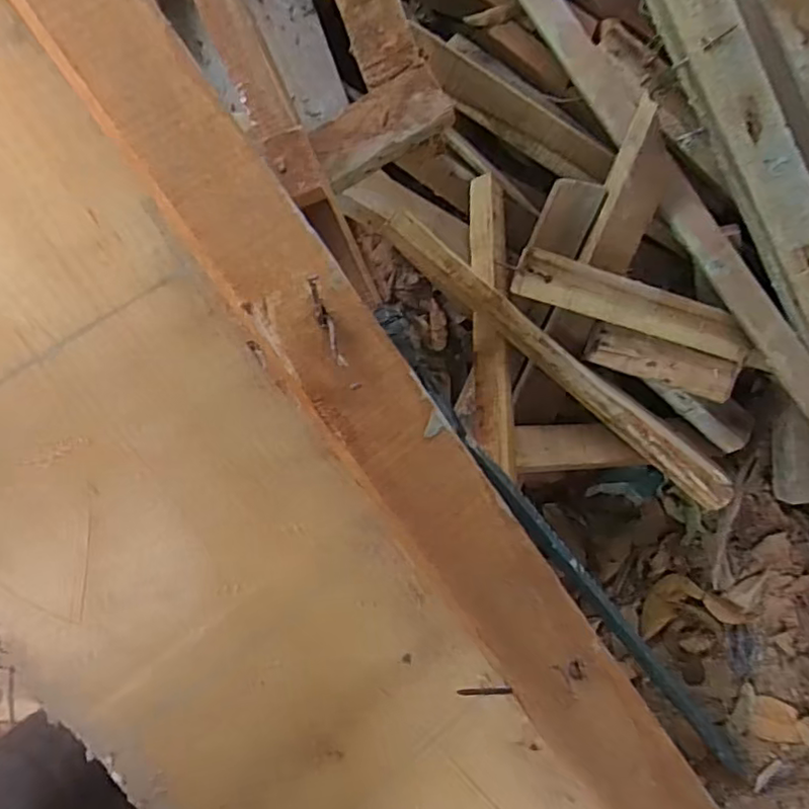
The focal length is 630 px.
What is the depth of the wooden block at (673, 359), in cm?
78.4
